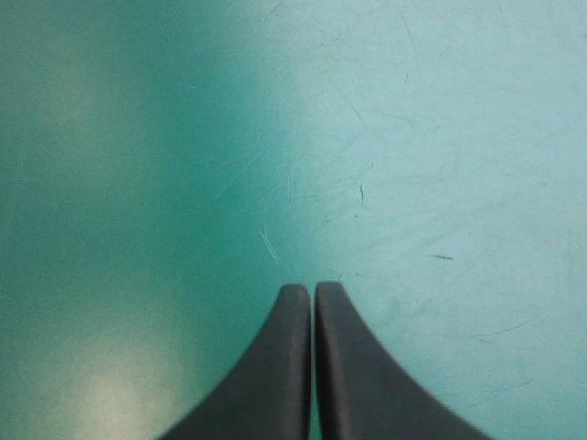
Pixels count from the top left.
**If you measured from the camera, would the spot at 318,342 or the spot at 439,201 be closer?**
The spot at 318,342

**Compute the depth of the spot at 20,117 in camera coordinates. I need it in mm. Roughly is fine.**
284 millimeters

**how far is the spot at 524,29 from the bare teal-green cover at 448,115 in real life
I need it in mm. Roughly is fine.**
64 millimeters

**How far from the spot at 318,342 is the spot at 207,272? I need it in mm. Roughly is fine.**
160 millimeters

**How much distance separates the camera from the bare teal-green cover at 448,115? I need it in mm. Roughly is fine.**
259 millimeters

**Give me the depth of the spot at 524,29. I need it in mm. Roughly is fine.**
266 millimeters

**What's the range from the camera to the spot at 531,11? I need it in mm. Roughly is fine.**
269 millimeters

